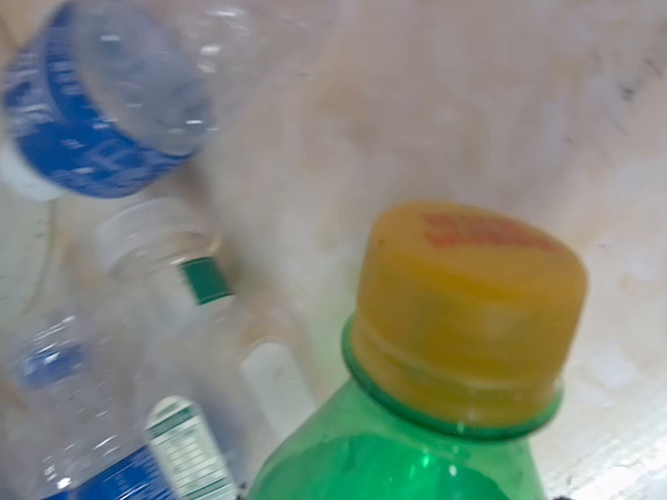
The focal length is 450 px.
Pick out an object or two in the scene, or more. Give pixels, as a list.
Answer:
- yellow cap (469,298)

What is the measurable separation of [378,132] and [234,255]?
0.304 feet

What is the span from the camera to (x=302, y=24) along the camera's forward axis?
0.20 metres

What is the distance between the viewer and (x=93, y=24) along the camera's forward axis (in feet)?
0.58

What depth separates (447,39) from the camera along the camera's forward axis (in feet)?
0.55

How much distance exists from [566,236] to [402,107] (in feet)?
0.26

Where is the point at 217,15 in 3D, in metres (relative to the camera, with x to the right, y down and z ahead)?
(-0.049, -0.097, 0.216)

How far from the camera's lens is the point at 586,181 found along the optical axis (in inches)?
5.82

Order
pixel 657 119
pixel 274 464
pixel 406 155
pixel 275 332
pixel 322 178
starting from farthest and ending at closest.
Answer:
pixel 275 332 > pixel 322 178 > pixel 406 155 > pixel 657 119 > pixel 274 464

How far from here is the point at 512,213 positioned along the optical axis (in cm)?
16.1

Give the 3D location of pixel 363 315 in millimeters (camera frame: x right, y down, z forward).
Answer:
(5, 9, 69)

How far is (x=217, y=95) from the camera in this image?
8.77 inches

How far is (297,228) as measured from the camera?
8.28 inches

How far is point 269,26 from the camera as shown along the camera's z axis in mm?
204

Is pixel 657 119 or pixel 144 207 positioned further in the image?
pixel 144 207

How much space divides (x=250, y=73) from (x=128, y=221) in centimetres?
7.9

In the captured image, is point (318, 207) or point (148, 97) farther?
point (318, 207)

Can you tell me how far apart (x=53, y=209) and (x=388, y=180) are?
8.42 inches
